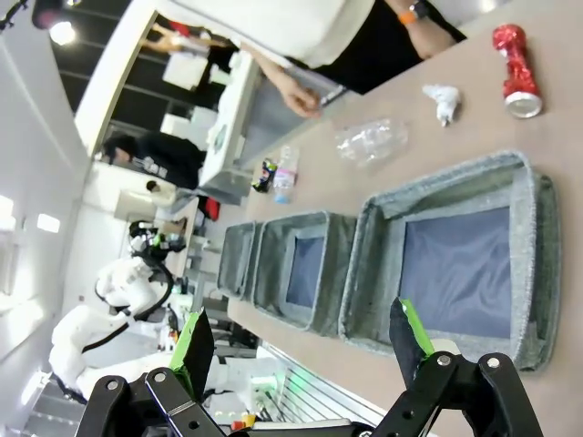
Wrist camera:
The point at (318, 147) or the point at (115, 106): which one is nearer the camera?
point at (318, 147)
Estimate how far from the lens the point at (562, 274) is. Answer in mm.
262
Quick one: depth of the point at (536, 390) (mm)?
250
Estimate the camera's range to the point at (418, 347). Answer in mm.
103
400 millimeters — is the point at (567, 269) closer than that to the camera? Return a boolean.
true
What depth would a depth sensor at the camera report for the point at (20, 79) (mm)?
1949
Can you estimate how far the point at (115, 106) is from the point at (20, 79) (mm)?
2071
